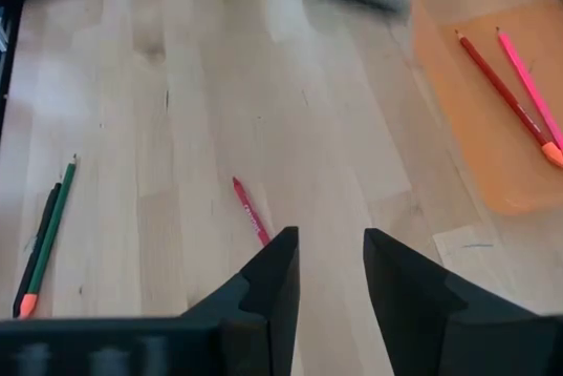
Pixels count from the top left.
Suppose someone nudged the red pencil at 550,150 closer to the gripper. In the camera's view, would it shift left or right? Format: JSON Answer: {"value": "left"}
If a strip of tape covers one side edge of the picture far enough to hide the green pencil at 29,301 but not the red pencil at 550,150, which edge is it on: left or right? Format: JSON Answer: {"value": "left"}
Should a rope on the green pencil at 29,301 be pulled leftwards to centre it in the frame? Format: JSON Answer: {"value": "no"}
If a horizontal line swept up the image from its bottom edge, which would it touch first, the green pencil at 29,301 or the red pencil at 550,150? Format: JSON Answer: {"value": "the green pencil"}
If you spun the picture half a turn, which of the red pencil at 550,150 or the green pencil at 29,301 would sit lower in the frame? Format: JSON Answer: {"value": "the red pencil"}
